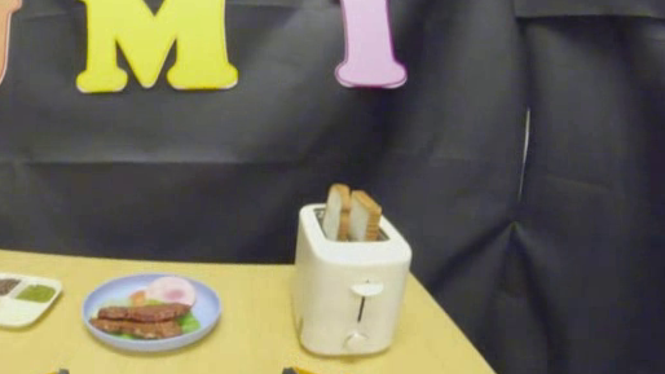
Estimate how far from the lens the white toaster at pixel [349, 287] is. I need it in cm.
47.1 cm
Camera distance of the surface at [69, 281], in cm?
59.0 cm
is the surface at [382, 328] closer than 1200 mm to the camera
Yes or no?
yes
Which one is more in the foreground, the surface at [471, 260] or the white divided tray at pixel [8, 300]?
the white divided tray at pixel [8, 300]
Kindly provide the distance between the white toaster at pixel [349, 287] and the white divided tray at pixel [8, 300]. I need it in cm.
49.3 cm
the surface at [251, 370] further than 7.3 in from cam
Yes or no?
yes
